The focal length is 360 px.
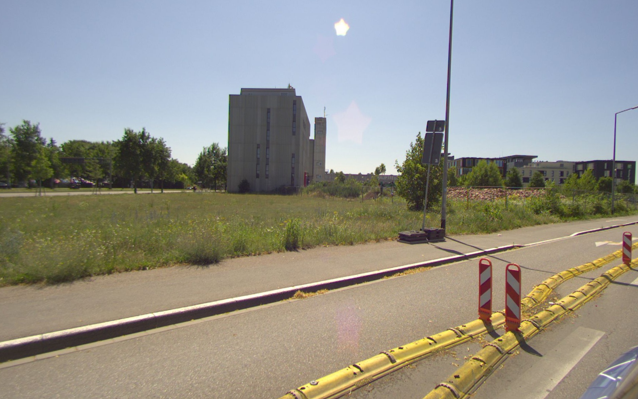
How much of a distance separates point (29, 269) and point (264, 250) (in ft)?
13.0

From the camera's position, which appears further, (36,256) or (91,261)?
(91,261)

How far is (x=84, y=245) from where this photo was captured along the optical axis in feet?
22.4

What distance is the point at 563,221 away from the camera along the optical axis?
20.4m

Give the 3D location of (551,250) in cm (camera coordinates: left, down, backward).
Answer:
(-652, 137, -1004)

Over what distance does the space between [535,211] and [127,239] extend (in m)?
23.2

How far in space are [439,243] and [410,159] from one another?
47.4ft

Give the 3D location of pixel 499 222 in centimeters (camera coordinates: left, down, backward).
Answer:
(-758, 94, -1507)

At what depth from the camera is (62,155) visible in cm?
8037

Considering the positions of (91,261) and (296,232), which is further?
(296,232)

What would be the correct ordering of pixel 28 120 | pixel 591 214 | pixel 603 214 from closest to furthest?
pixel 591 214, pixel 603 214, pixel 28 120

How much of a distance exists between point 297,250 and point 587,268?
6.04m

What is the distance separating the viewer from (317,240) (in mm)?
8999

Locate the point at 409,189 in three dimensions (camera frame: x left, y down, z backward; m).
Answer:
(-6.18, -0.67, -24.34)

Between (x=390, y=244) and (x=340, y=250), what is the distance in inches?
73.6

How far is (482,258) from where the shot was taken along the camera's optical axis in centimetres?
847

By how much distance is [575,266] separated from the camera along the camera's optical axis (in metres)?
7.23

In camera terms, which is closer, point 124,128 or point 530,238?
point 530,238

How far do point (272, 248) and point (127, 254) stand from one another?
283 cm

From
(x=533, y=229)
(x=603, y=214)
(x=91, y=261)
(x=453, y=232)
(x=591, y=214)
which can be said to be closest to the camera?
(x=91, y=261)

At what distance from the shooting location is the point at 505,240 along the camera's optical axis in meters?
11.8

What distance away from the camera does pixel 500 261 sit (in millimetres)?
8158

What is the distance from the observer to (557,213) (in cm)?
2123
